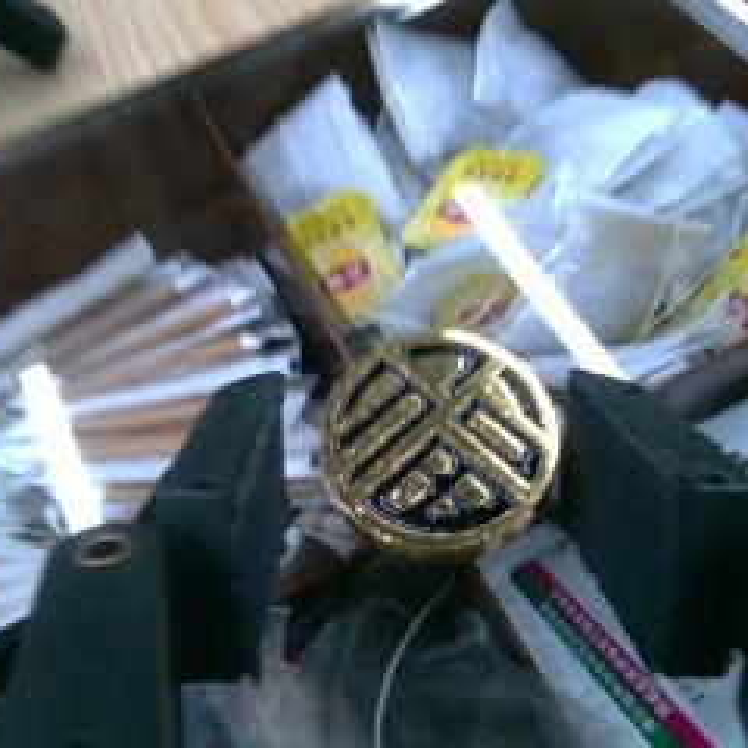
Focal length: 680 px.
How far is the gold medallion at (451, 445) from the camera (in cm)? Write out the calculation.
Real span ≈ 2.8 cm
Edges: (322, 445), (556, 445)
Span in the image = 556 - 322 = 234 px
Distance = focal length * real span / span in the image = 680 * 2.8 / 234 = 8.1 cm
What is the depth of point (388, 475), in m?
0.080
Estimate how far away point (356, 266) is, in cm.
16.9
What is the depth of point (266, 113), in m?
0.184
